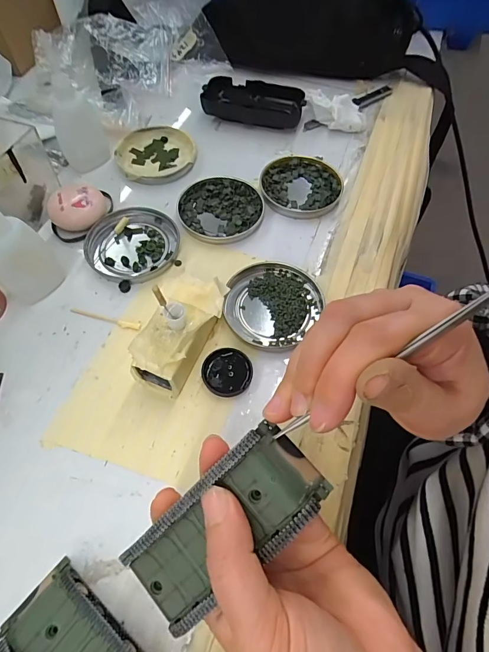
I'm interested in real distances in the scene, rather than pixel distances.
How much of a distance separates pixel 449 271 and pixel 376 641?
1523 mm

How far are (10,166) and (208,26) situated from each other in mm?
325

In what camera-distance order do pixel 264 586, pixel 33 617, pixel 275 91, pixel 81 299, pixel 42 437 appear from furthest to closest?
1. pixel 275 91
2. pixel 81 299
3. pixel 42 437
4. pixel 33 617
5. pixel 264 586

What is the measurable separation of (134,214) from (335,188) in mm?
191

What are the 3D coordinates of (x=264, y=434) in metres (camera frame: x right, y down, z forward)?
(0.009, 0.050, 0.174)

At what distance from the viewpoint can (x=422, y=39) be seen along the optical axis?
0.46 meters

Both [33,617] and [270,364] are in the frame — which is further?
[270,364]

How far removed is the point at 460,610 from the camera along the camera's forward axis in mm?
206

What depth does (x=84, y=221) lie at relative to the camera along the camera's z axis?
33.3cm

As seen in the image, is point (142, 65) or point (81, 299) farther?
point (142, 65)

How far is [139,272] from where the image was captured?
318mm

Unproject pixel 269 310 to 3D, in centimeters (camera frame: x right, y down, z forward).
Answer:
(2.0, -1.2, 30.6)

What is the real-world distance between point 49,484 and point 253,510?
147 millimetres

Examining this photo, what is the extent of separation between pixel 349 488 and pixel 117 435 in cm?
15.6

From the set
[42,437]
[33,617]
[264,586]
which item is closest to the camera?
[264,586]

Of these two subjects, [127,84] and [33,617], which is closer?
[33,617]

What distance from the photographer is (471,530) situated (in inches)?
8.65

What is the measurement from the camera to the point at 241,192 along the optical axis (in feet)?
1.19

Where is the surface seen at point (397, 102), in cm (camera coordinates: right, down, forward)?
(18.2, -26.7, 45.1)

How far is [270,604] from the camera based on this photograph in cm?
14.4

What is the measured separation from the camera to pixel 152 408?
0.26 m

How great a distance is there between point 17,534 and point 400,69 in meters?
0.60

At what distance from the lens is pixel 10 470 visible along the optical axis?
24.2 cm
